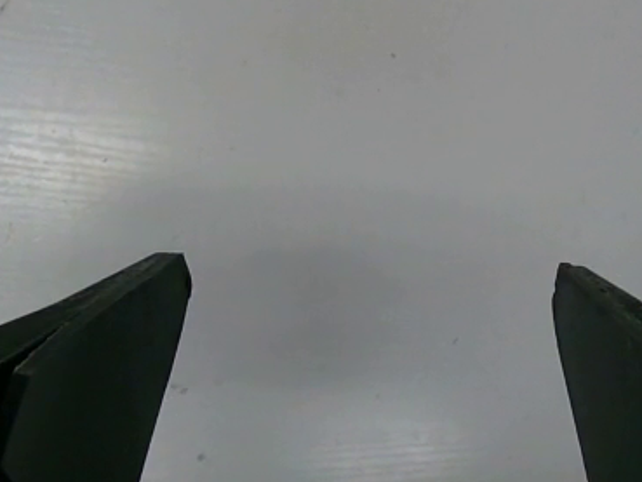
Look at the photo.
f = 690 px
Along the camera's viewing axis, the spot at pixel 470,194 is 42cm out.
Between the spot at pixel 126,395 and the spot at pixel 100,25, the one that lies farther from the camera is the spot at pixel 100,25.
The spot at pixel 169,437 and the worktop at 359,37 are 25cm apart.
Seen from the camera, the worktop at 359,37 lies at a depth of 39cm.
